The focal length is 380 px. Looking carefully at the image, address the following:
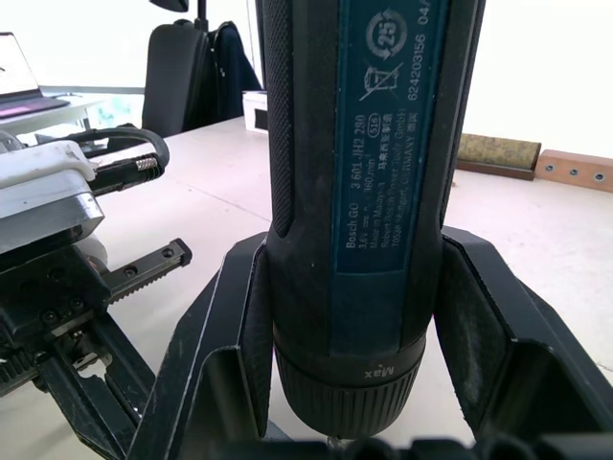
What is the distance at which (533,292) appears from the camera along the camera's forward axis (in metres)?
0.065

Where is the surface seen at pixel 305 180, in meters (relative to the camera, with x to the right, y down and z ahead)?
(0.000, -0.008, 0.065)

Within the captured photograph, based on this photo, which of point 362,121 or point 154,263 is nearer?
point 362,121

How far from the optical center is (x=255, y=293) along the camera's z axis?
69 millimetres

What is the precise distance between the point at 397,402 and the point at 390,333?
0.025 m

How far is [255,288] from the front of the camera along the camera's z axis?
69mm

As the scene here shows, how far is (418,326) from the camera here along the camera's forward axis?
3.15 inches

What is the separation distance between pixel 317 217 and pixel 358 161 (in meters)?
0.012

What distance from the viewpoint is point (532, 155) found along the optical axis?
0.561m

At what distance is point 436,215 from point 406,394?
0.162 feet

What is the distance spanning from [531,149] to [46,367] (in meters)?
0.627

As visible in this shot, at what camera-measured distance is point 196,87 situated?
90.4 cm

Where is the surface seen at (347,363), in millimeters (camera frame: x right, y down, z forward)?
(9, 28, 80)

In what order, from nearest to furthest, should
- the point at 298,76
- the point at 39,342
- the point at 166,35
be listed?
the point at 298,76
the point at 39,342
the point at 166,35

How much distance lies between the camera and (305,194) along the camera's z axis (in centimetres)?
6.6

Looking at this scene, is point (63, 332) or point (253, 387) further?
point (63, 332)

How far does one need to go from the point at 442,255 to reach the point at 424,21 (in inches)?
1.72

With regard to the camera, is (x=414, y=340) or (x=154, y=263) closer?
(x=414, y=340)

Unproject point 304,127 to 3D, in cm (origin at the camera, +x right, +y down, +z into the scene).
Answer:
(0.0, -1.6, 6.2)

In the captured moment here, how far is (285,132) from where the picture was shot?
64 mm

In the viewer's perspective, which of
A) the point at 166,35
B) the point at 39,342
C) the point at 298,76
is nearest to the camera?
the point at 298,76

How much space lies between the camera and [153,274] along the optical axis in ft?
0.614

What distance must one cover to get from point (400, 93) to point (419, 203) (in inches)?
0.74
